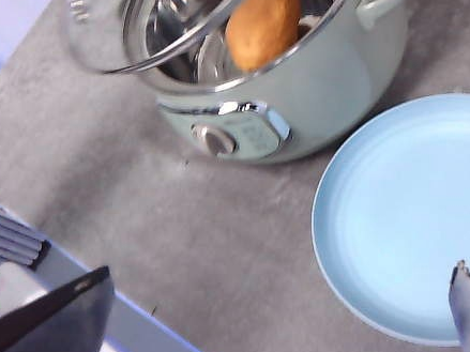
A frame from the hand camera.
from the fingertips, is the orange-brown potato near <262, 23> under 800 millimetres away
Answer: yes
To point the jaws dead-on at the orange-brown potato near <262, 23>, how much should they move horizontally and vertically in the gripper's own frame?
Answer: left: 18 millimetres, up: 53 millimetres
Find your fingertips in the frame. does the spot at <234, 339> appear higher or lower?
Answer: lower
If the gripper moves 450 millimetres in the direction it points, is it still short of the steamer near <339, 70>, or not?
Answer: no
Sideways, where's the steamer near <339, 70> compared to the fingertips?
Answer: right: 44 millimetres
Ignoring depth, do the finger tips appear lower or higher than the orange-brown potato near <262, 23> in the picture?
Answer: lower
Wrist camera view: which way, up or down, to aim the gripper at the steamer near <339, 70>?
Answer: up
